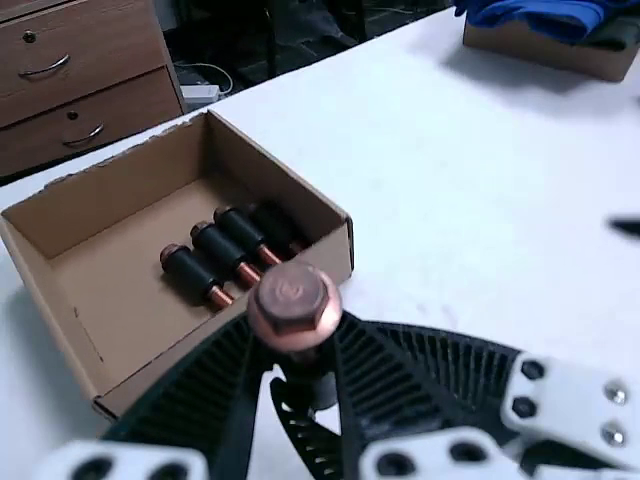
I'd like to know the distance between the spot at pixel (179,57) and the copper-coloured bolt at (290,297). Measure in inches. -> 63.3 inches or so.
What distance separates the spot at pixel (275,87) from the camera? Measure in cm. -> The depth is 39.8 centimetres.
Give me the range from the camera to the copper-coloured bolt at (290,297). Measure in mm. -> Depth: 111 millimetres.
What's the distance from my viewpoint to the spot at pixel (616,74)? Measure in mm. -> About 370 millimetres from the camera.
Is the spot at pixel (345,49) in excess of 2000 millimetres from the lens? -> no
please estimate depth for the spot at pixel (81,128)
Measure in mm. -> Around 980 millimetres.
